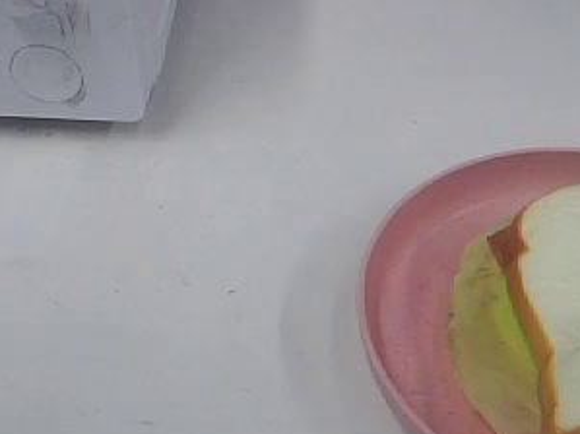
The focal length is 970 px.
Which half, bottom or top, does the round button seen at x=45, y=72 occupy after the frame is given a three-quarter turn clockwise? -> bottom
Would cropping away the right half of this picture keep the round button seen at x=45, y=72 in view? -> yes
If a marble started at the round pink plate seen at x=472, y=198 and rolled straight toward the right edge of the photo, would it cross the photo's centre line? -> no
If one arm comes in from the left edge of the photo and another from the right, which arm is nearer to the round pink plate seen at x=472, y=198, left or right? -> right
